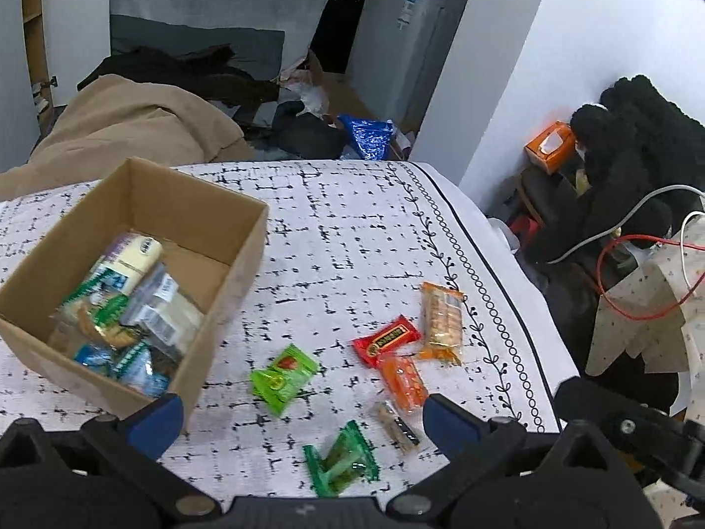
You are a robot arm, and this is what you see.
1. If the long orange biscuit pack at <443, 322> were pushed sideways until it fit snugly against the light green packet at <283, 378>, which way would it travel in the photo, right or left?
left
2. A point further along the ray from the long orange biscuit pack at <443, 322> past the light green packet at <283, 378> lies on which side of the light green packet at <283, 378>, right or left?
left
3. In OpenGL-style texture coordinates with v = 0 at the bottom of the image, which has the smaller v, the light green packet at <283, 378> or the dark green packet at <341, 460>?
the dark green packet
